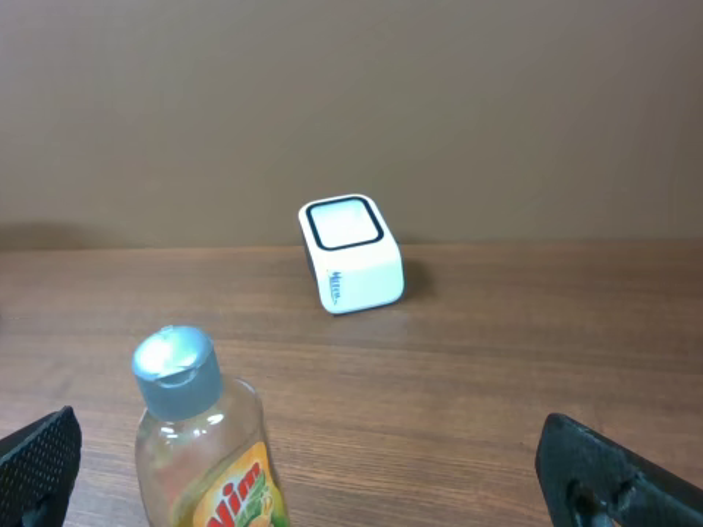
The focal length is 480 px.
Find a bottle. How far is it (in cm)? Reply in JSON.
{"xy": [207, 476], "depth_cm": 18.6}
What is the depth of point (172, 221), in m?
0.724
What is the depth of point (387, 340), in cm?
44.7
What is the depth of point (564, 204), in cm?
55.9
